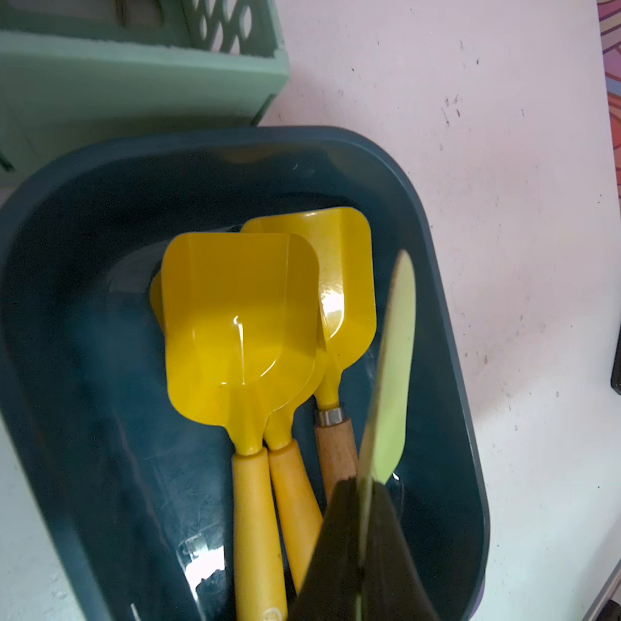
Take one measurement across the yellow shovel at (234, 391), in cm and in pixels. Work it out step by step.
Real size ≈ 15.8 cm
Opposite edges: (234, 233), (234, 586)
Apparent size = 586 − 233 = 353 px
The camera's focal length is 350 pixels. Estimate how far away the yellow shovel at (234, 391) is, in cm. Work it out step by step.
Distance from the camera = focal length × real size / apparent size = 350 × 15.8 / 353 = 15.7 cm
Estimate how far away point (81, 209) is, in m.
0.115
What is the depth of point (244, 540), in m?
0.166
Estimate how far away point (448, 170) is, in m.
0.278
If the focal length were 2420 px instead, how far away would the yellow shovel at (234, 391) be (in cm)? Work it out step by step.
Distance from the camera = focal length × real size / apparent size = 2420 × 15.8 / 353 = 108.3 cm
